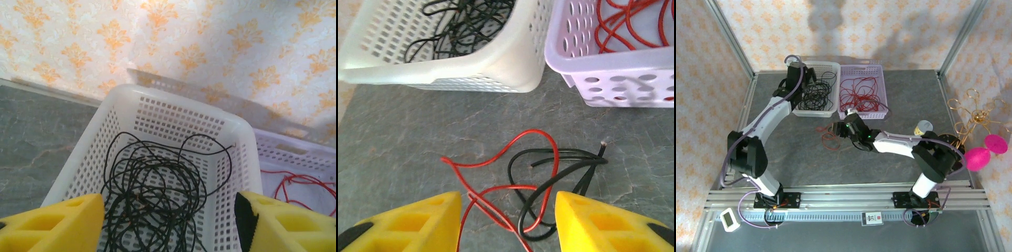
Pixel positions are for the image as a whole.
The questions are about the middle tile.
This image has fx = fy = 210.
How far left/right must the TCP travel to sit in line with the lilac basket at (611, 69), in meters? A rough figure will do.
right 0.05

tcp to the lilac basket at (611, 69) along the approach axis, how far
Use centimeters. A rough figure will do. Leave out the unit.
3

